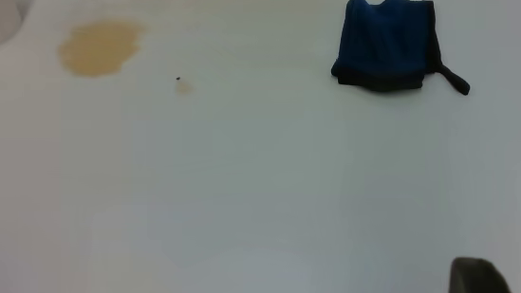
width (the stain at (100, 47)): 0.085 metres
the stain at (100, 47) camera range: 0.625 metres
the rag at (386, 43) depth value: 0.597 metres
